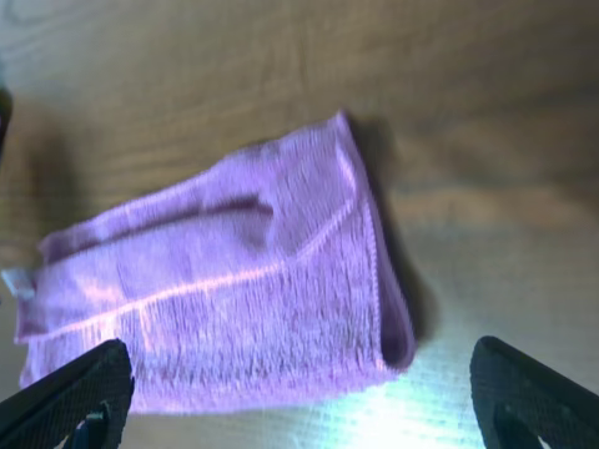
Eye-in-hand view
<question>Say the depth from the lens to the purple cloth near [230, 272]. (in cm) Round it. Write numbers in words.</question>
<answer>twenty centimetres</answer>
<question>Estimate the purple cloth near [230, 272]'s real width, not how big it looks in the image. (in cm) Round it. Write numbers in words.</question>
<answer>thirteen centimetres</answer>
